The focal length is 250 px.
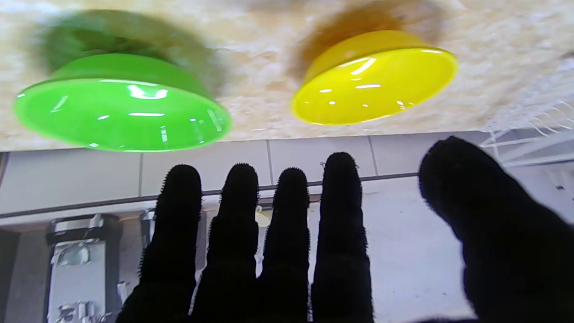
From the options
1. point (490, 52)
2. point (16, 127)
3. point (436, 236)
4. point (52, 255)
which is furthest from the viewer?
point (436, 236)

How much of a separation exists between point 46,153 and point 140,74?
39.4cm

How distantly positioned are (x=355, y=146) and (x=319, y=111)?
0.299 meters

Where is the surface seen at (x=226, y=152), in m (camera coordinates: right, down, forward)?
(-0.115, -0.016, 0.471)

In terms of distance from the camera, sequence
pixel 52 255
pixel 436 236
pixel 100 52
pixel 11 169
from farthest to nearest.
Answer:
pixel 436 236 → pixel 11 169 → pixel 52 255 → pixel 100 52

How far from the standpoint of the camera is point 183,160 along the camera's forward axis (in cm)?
44.9

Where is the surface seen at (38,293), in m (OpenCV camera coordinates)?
(-0.356, 0.190, 0.342)

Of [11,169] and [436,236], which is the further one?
[436,236]

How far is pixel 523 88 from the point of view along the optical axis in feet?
1.277

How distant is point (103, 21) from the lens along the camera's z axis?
177 mm

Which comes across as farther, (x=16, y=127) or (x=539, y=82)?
(x=539, y=82)

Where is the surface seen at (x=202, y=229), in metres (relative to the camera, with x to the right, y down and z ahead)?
(-0.146, 0.117, 0.430)

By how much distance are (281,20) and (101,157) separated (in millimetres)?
400

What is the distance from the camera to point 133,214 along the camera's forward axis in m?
0.400

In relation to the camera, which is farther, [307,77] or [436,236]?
[436,236]

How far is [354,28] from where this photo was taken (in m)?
0.217

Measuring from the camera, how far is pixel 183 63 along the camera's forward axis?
9.22 inches

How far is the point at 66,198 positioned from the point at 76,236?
0.218 ft

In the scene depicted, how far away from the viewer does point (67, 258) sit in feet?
1.184

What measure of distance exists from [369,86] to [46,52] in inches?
11.63

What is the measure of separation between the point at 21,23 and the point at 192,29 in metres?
0.117

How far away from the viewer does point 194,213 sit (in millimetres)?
97

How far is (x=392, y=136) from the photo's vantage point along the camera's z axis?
590 millimetres
